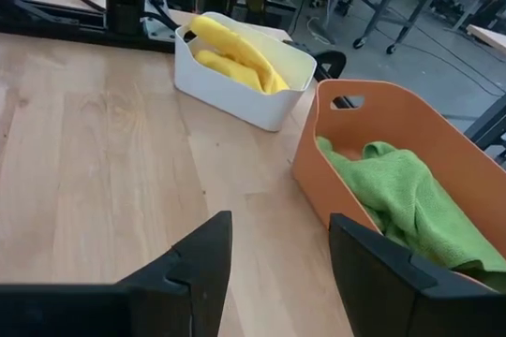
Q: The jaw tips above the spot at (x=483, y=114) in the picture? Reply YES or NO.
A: NO
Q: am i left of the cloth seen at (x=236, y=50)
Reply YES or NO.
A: NO
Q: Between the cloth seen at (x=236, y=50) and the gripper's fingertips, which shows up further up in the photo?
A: the cloth seen at (x=236, y=50)
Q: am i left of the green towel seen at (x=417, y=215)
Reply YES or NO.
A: YES
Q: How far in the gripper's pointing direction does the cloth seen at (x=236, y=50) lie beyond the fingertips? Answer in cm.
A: ~36.9 centimeters
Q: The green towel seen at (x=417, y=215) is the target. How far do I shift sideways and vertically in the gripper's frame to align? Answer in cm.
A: 14.3 centimeters right and 8.5 centimeters down
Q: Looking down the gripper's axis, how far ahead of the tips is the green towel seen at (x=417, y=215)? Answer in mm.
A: ~155 millimeters
